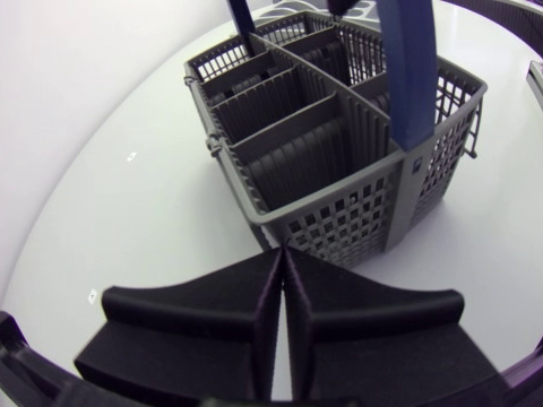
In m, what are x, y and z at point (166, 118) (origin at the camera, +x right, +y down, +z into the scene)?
(-0.187, -0.148, 0.409)

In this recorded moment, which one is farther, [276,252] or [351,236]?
[351,236]

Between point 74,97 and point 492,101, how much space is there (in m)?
0.824

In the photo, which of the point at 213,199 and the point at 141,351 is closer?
the point at 141,351

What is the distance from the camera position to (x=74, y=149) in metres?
0.492

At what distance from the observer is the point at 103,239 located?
29.4 centimetres

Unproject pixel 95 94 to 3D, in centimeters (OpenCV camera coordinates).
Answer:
(-45.9, -26.9, 50.2)

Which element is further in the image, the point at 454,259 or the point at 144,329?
the point at 454,259

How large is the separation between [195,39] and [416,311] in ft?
3.139

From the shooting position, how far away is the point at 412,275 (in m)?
0.169

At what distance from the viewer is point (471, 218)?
172mm

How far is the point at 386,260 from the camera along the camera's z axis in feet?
0.599

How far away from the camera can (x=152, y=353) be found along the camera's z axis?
1.43 inches

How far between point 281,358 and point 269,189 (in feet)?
0.418

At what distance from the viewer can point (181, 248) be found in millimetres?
248

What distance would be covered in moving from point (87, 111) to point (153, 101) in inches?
8.46

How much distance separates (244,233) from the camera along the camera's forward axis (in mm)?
236

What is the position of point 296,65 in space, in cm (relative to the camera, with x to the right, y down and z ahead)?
(2.0, -11.2, 18.6)

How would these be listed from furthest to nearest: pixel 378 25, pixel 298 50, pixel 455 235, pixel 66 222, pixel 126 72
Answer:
pixel 126 72 → pixel 66 222 → pixel 378 25 → pixel 298 50 → pixel 455 235

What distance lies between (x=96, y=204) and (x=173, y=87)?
29.6cm

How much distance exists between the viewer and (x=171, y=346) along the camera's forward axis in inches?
1.54

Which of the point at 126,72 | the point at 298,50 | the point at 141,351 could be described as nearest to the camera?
the point at 141,351

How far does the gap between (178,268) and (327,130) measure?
18.6 centimetres
